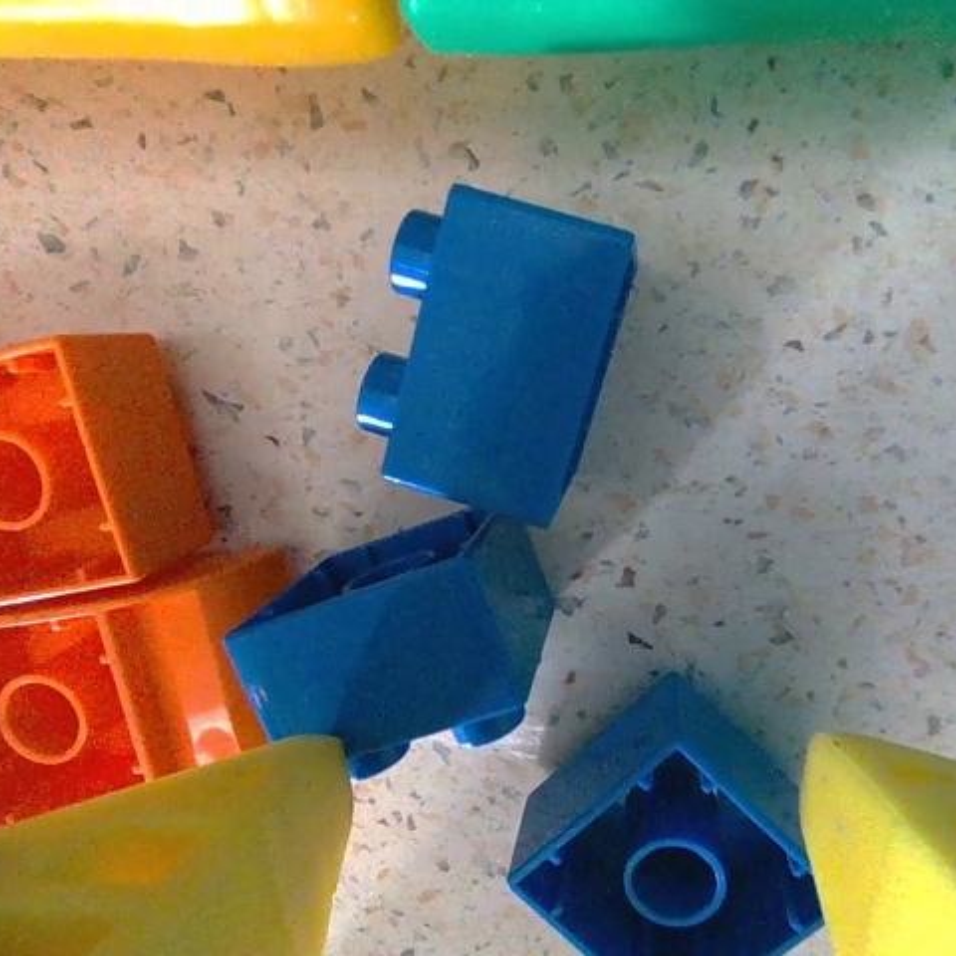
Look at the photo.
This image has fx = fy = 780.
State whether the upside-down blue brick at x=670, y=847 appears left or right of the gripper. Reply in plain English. Right, as far as I can tell.
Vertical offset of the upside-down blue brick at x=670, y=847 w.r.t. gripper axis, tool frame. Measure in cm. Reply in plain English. 2 centimeters down relative to the gripper axis.
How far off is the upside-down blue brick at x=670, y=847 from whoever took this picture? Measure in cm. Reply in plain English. It's roughly 11 centimeters from the lens.
